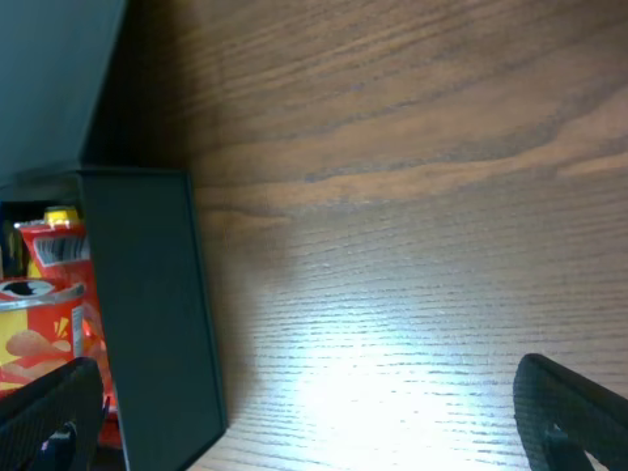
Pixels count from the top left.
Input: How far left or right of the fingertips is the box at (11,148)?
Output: Roughly 16.8 centimeters left for the box at (11,148).
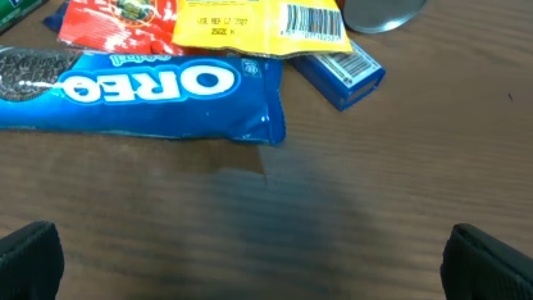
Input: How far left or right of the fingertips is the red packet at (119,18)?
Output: Roughly 8.0 centimeters left for the red packet at (119,18).
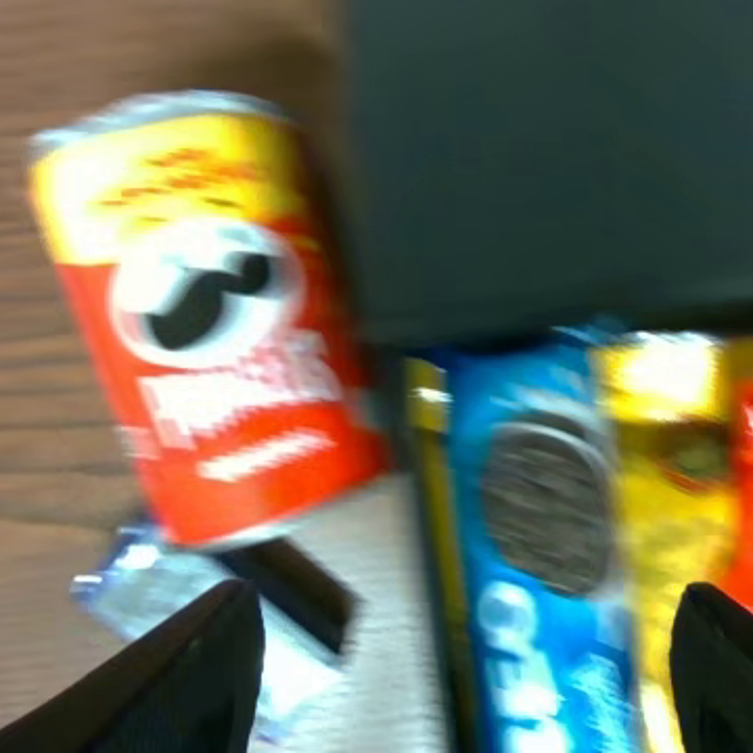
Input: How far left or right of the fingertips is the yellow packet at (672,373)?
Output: Roughly 6.5 centimeters right for the yellow packet at (672,373).
